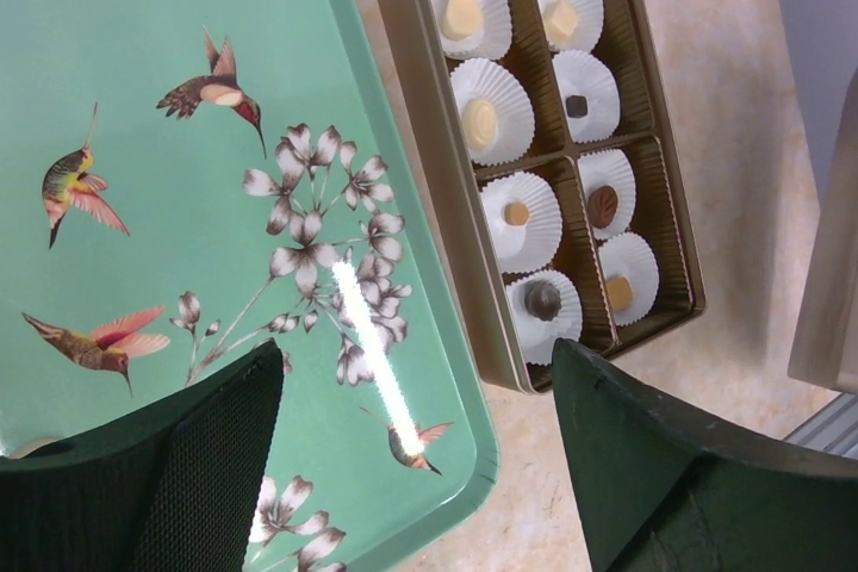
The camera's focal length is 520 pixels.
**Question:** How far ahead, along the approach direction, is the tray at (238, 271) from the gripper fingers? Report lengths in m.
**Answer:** Around 0.134 metres to go.

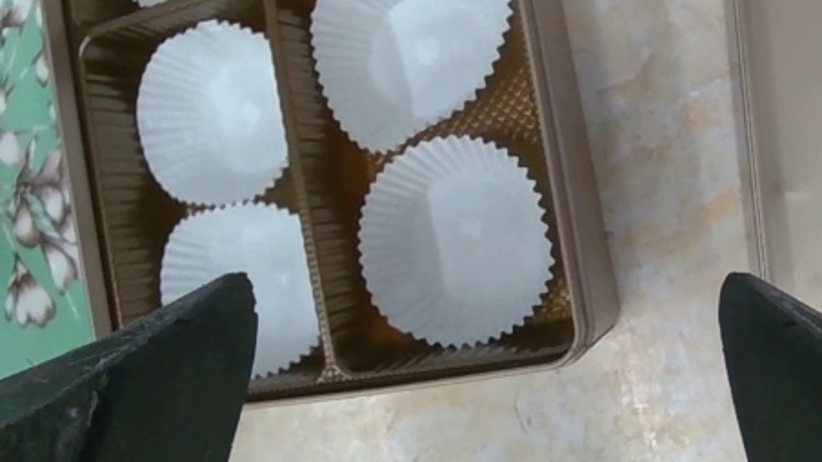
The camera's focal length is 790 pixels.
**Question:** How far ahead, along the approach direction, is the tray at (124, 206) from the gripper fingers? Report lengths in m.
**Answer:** Around 0.125 metres to go.

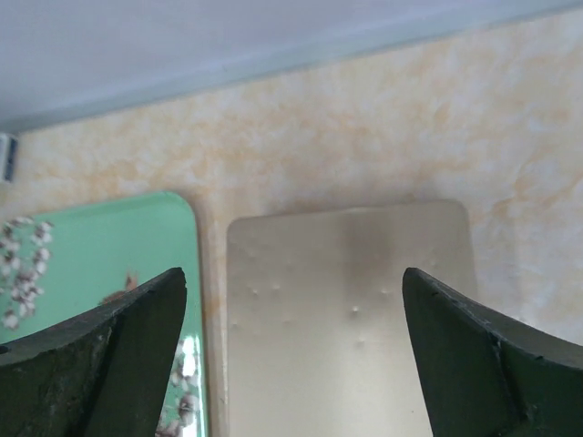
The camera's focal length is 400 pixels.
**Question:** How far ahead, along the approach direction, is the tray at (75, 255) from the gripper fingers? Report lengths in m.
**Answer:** Around 0.193 metres to go.

